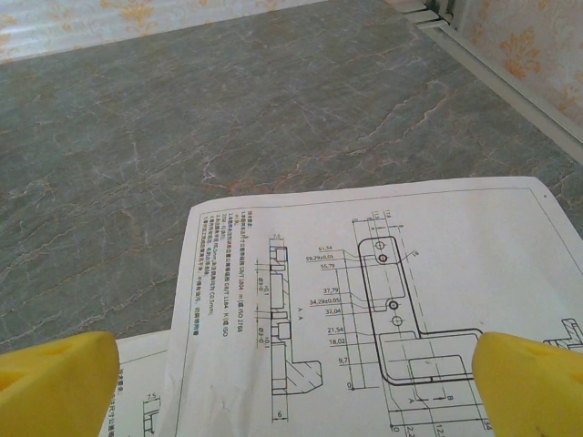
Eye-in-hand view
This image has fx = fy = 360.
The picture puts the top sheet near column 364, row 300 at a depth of 0.170 m.
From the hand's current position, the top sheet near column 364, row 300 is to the right.
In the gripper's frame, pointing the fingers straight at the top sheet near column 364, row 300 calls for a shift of 0.033 m right and 0.039 m down.
